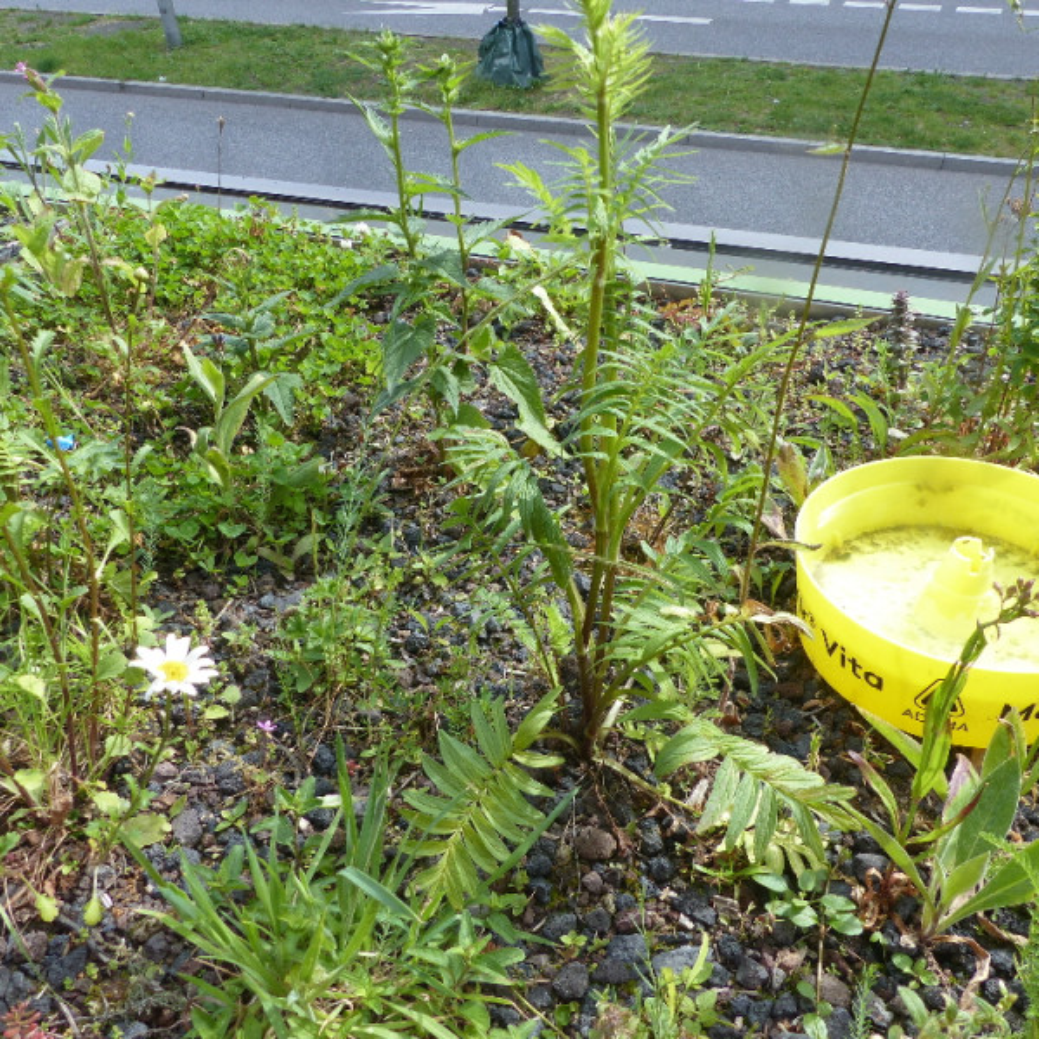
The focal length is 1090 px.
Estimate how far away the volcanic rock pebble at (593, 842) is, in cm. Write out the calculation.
Edges: (573, 845), (617, 845)
Physical span ≈ 2.3 cm
Apparent span = 617 - 573 = 44 px
Distance from the camera = focal length × physical span / apparent span = 1090 × 2.3 / 44 = 57.0 cm
